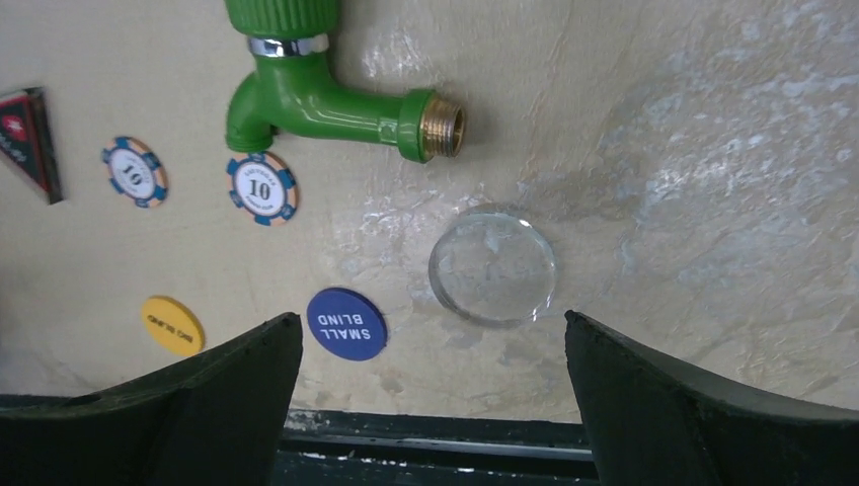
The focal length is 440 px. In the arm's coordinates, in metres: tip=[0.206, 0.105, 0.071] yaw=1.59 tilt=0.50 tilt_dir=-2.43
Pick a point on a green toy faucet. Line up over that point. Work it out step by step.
Green toy faucet: pixel (291, 98)
Going straight down, the gripper lands at: (476, 253)
Gap right in the picture ≈ -0.069 m
Gap up in the picture ≈ 0.067 m
Picture right, in the arm's axes = (cos(yaw), sin(yaw)) = (cos(1.59), sin(1.59)) = (-0.019, 1.000)
Picture up, in the arm's axes = (-sin(yaw), cos(yaw)) = (-1.000, -0.019)
Move = gap right · picture right + gap up · picture up = -0.069 · (-0.019, 1.000) + 0.067 · (-1.000, -0.019) = (-0.066, -0.070) m
New position = tip + move = (0.206, 0.105) + (-0.066, -0.070) = (0.140, 0.035) m
Length of the move = √((-0.066)² + (-0.070)²) = 0.096 m
Lined up to begin with (within 0.02 m)? 0.096 ≥ 0.02, so no
